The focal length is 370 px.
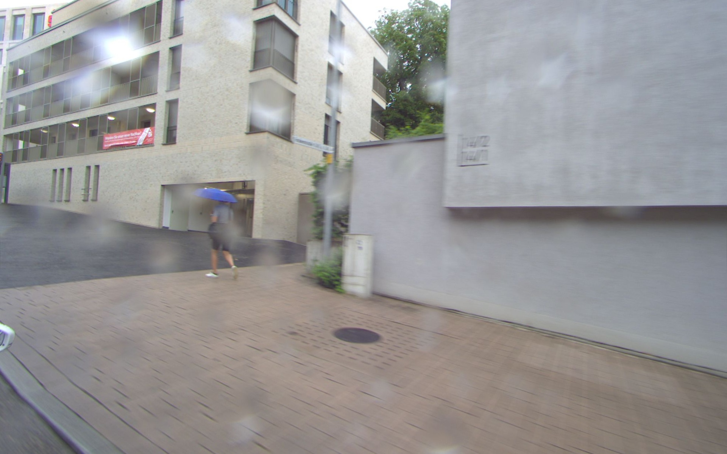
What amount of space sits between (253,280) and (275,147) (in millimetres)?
10994

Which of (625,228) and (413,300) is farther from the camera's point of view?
(413,300)

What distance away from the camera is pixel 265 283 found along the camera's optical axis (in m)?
7.56

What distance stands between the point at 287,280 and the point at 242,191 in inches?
698

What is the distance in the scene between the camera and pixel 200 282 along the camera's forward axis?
7.33 meters

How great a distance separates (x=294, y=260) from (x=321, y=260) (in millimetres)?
4011

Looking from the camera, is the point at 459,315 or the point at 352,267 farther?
the point at 352,267

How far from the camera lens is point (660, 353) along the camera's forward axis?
544 centimetres

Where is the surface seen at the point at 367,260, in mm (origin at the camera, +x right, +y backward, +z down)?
(38, -7356, 449)

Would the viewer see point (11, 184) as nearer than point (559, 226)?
No

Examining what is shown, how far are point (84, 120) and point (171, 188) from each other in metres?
9.60

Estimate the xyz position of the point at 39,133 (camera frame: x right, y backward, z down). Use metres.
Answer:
(-25.73, -29.53, -7.92)

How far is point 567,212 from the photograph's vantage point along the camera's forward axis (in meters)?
6.14

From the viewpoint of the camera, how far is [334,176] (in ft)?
27.0

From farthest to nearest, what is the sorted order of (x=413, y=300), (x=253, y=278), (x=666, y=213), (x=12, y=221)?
(x=12, y=221) → (x=253, y=278) → (x=413, y=300) → (x=666, y=213)

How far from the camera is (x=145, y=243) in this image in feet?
40.6

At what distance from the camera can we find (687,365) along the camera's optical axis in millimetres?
5222

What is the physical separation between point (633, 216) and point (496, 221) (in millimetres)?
2004

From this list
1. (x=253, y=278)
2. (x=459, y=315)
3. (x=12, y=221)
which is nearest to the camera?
(x=459, y=315)

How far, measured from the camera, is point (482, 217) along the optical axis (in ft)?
22.4

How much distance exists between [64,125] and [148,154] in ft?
32.9

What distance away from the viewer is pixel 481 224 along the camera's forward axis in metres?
6.83

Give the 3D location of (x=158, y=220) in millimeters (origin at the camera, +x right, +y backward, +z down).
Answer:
(-11280, -20428, -884)
